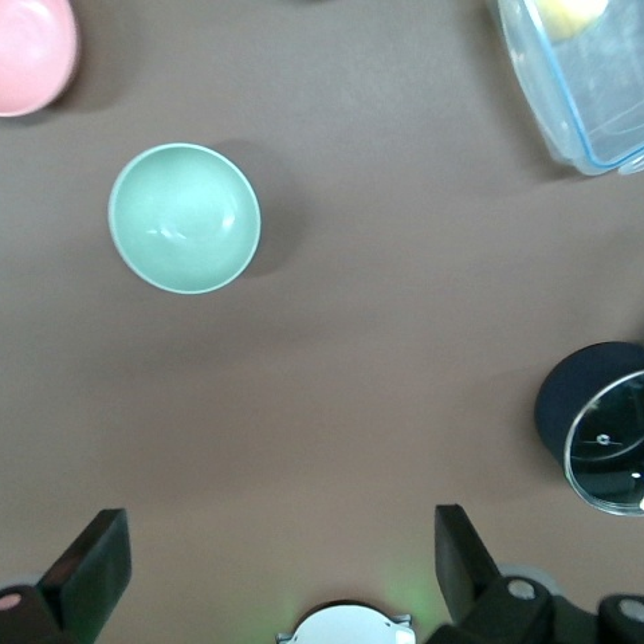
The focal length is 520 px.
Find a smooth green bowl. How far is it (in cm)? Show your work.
Position in the image: (184, 216)
Edge pixels: (108, 219), (260, 219)
Size in pixels = 260 - 108 = 152 px
Physical size ≈ 14.0 cm
Depth = focal length × physical size / size in pixels = 520 × 14.0 / 152 = 47.9 cm
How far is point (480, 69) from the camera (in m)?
0.480
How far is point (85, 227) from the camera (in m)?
0.521
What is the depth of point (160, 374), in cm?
57.6
